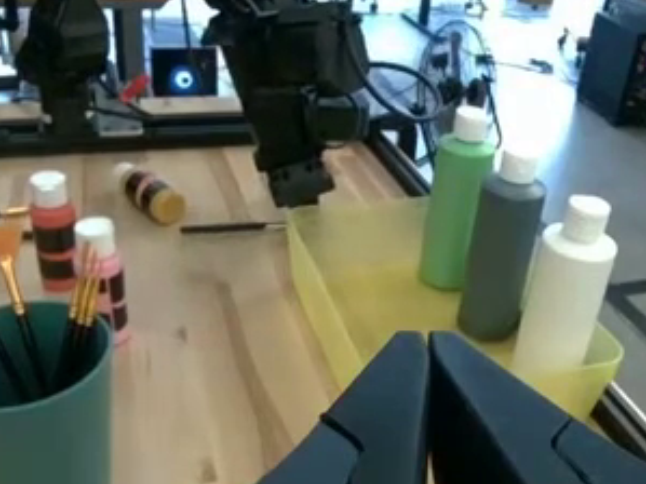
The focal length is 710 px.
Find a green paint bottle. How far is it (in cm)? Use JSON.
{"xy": [461, 154], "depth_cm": 58.1}
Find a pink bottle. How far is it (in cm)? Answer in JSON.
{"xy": [98, 227], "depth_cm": 49.6}
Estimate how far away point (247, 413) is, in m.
0.490
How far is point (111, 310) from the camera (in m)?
0.522
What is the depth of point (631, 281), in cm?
231.0
